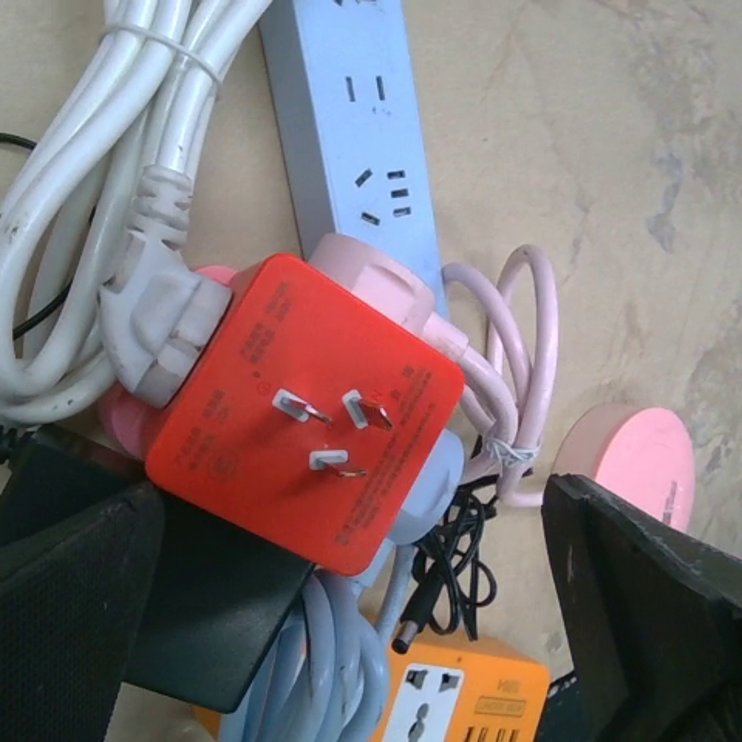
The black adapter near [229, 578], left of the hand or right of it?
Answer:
My answer: left.
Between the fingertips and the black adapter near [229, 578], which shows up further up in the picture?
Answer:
The fingertips are further up in the picture.
